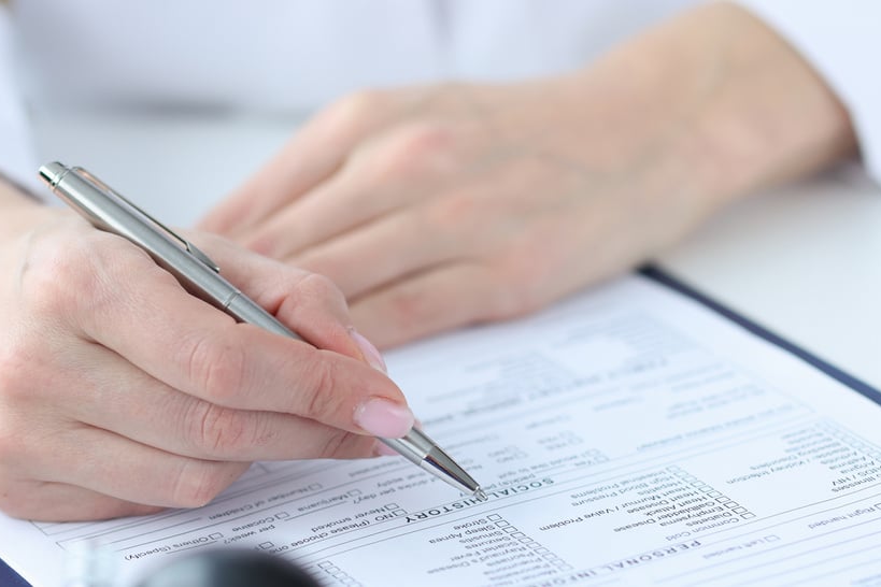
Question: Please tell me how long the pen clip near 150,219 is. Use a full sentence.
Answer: Taking its longest dimension, the pen clip near 150,219 measures about 41 mm.

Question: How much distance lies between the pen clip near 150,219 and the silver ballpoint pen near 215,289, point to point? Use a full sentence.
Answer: The 3D distance between the pen clip near 150,219 and the silver ballpoint pen near 215,289 comes to 24 mm.

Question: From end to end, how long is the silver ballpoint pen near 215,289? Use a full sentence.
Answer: The maximum extent of the silver ballpoint pen near 215,289 is roughly 128 mm.

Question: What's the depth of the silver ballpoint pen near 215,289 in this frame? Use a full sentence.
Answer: In this image, the depth of the silver ballpoint pen near 215,289 is roughly 526 mm.

